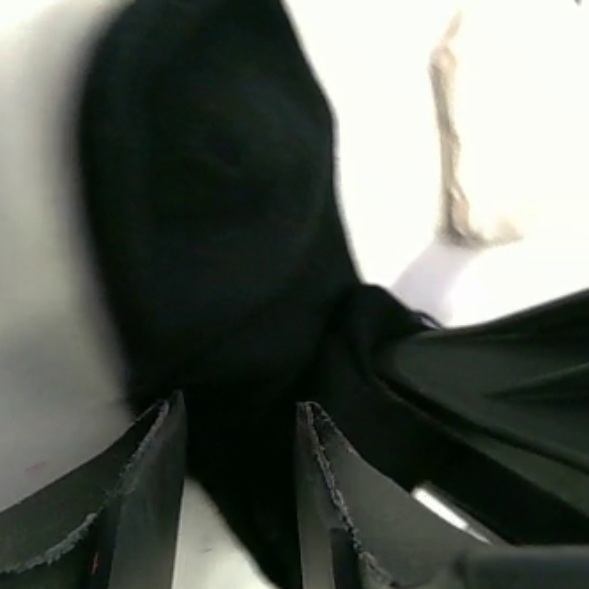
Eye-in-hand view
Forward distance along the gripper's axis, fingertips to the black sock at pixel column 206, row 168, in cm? around 2.9 centimeters
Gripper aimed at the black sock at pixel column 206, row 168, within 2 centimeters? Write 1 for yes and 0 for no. 0
